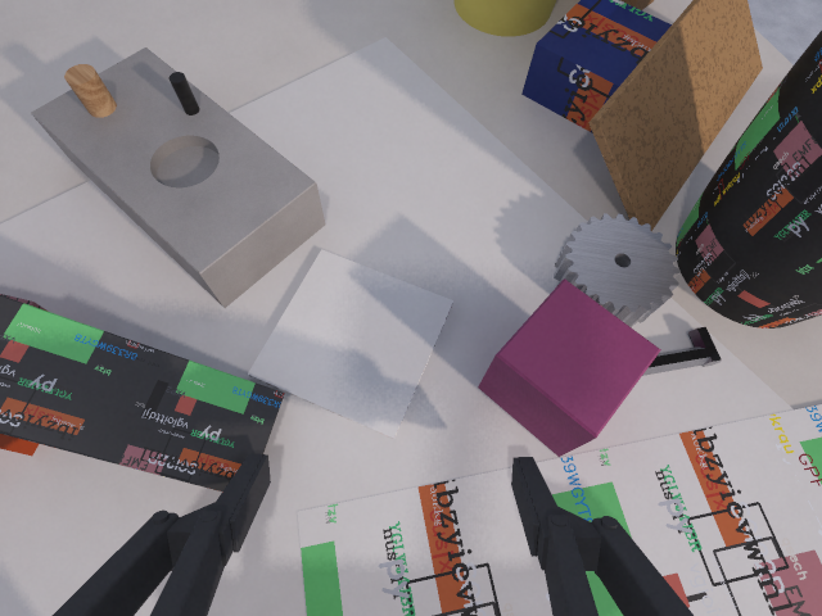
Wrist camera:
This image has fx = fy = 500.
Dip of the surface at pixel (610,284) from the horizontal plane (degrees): 0 degrees
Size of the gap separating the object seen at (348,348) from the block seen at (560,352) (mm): 26 millimeters
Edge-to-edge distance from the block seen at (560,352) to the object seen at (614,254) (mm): 17 millimeters
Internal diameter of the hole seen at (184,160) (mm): 32 millimeters
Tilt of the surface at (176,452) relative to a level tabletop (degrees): 26 degrees
